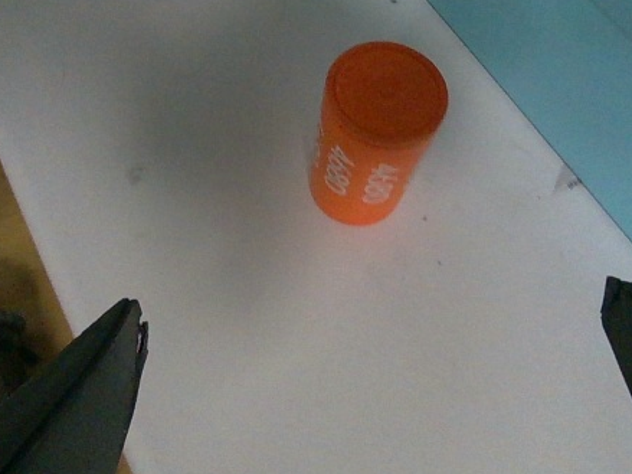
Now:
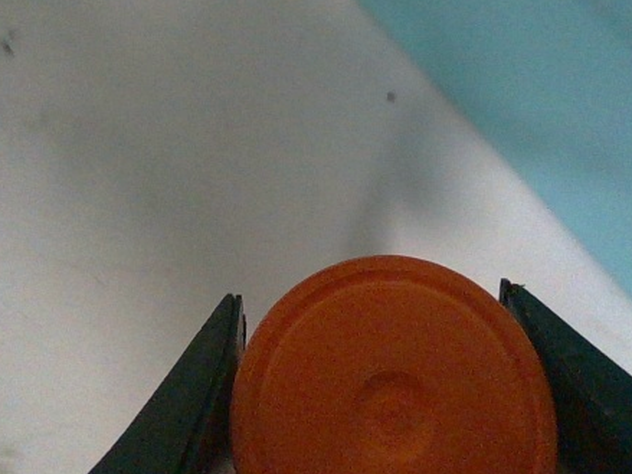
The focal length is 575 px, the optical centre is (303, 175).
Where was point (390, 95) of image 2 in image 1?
[393, 0]
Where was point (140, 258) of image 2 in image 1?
[225, 75]
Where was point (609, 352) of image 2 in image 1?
[521, 160]
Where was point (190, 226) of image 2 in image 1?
[258, 61]
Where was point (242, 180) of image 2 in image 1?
[293, 39]
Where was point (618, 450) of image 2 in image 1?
on the gripper
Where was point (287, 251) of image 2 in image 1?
[319, 82]
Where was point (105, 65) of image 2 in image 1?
out of view
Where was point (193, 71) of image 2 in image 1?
out of view
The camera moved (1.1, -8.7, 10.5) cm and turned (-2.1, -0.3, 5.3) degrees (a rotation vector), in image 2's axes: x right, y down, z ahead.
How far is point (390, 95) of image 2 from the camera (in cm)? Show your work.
Same point in image 1: (393, 0)
Lens distortion: small
Without the rotation = (393, 0) rotated by (2.1, 0.3, -5.3) degrees = (379, -31)
Shift in y = -31 - 95 = -126 px
Pixels from centre = -31 - 175 = -206 px
Depth = (focal length * move down - pixels from centre * move ahead) / shift = (575 * (-8.7) - (-206) * 10.5) / (-126) = (-5002.5 - (-2163)) / (-126) = -2839.5 / (-126) = 22.5 cm
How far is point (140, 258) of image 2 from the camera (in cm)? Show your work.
Same point in image 1: (225, 75)
Lens distortion: small
Without the rotation = (225, 75) rotated by (2.1, 0.3, -5.3) degrees = (218, 61)
Shift in y = 61 - 258 = -197 px
Pixels from centre = 61 - 175 = -114 px
Depth = (focal length * move down - pixels from centre * move ahead) / shift = (575 * (-8.7) - (-114) * 10.5) / (-197) = (-5002.5 - (-1197)) / (-197) = -3805.5 / (-197) = 19.3 cm
